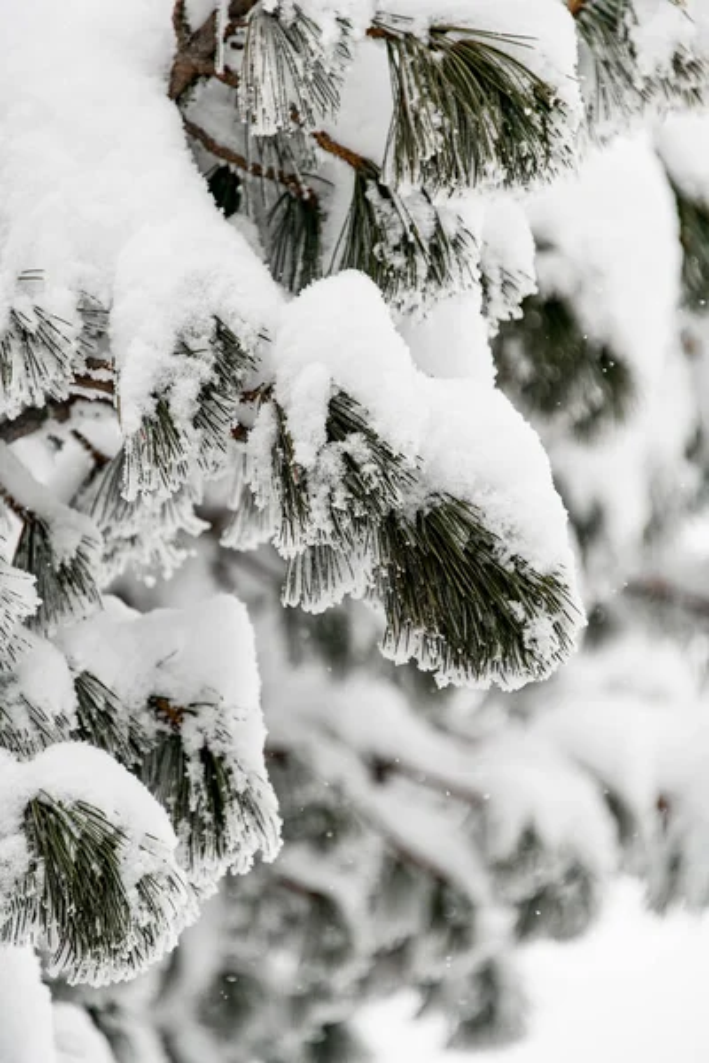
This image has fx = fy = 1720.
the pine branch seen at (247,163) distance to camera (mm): 1029
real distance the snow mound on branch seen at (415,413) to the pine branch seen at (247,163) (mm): 271
